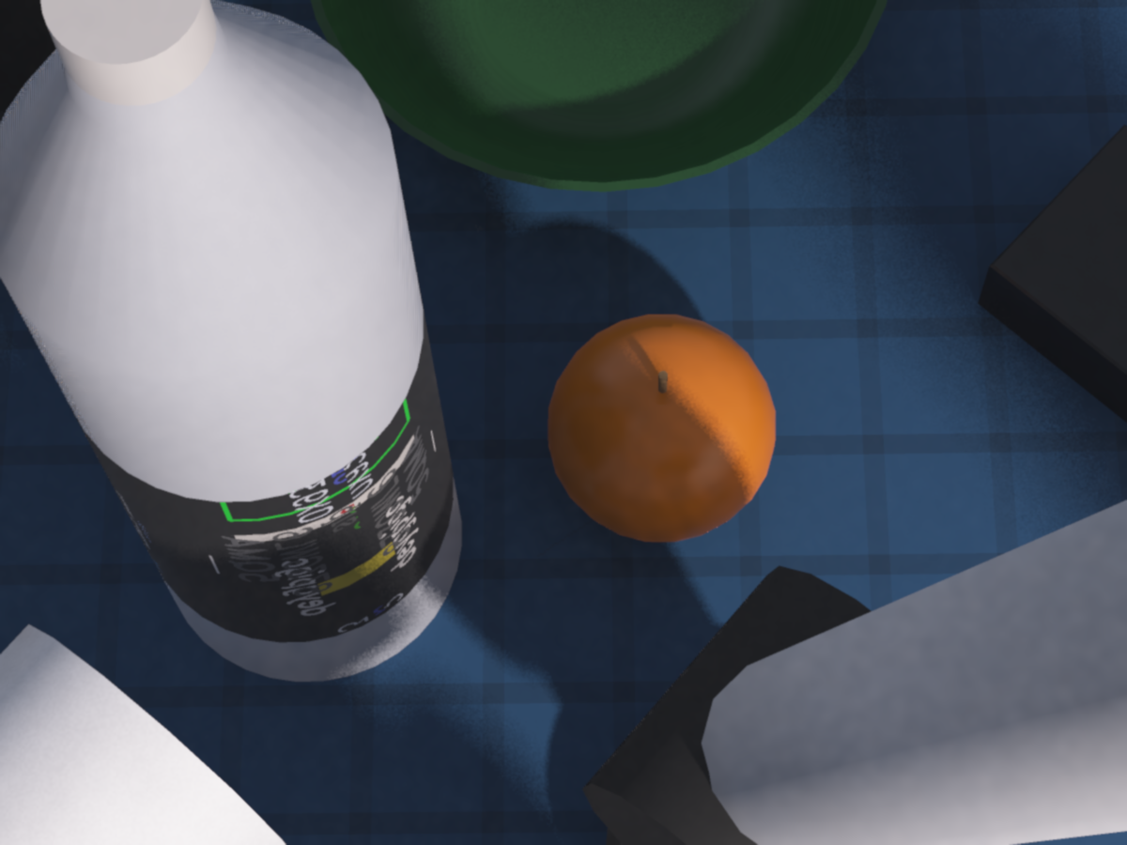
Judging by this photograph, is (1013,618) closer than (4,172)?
Yes

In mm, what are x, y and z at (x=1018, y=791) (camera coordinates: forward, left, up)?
(412, -72, -58)

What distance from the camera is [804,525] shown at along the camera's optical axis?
769 millimetres

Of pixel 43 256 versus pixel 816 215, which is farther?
pixel 816 215

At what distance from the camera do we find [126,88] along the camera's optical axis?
0.484 metres

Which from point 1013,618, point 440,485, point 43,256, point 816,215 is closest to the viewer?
point 1013,618

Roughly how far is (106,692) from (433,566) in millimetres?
234

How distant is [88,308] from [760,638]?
174mm

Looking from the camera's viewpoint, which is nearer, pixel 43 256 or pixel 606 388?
pixel 43 256

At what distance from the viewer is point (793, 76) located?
79.7 cm

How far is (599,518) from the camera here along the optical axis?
74.0cm

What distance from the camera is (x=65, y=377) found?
0.570 m

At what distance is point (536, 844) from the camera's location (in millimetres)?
736

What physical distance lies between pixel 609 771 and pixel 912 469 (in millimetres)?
206

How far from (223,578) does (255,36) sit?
19.0 cm

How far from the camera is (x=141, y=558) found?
0.770m

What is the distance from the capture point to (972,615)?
0.417 m

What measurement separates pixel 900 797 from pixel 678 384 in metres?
0.269

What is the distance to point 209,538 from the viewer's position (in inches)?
25.11

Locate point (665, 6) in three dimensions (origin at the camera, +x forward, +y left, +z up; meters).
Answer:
(0.828, -0.032, 0.132)

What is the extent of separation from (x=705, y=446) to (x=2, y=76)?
212mm

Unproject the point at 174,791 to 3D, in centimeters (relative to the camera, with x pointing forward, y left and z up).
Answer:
(49.8, 7.4, -7.0)

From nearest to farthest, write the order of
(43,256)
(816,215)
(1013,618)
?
1. (1013,618)
2. (43,256)
3. (816,215)
